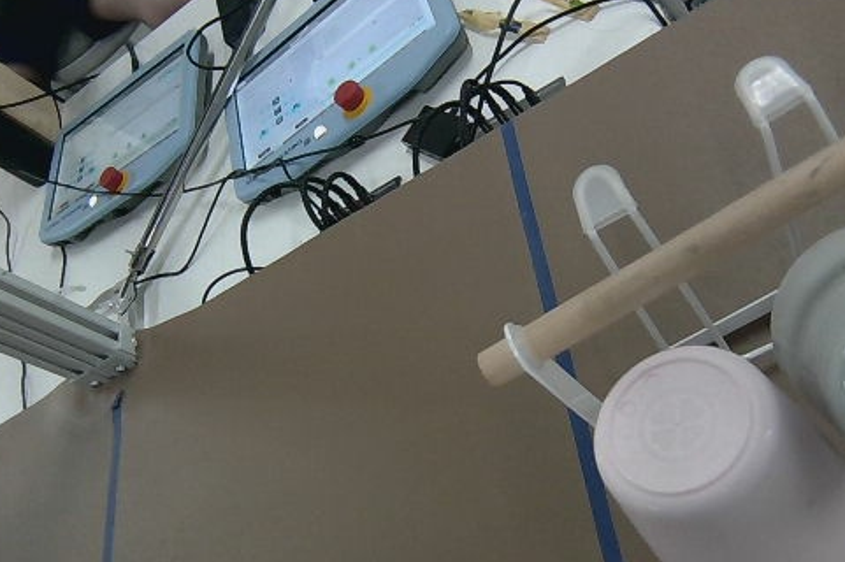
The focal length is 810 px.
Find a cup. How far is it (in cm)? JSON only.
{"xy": [715, 466], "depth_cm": 22.8}
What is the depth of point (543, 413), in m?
0.461
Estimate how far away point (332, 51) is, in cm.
87.0
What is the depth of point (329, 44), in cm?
88.0
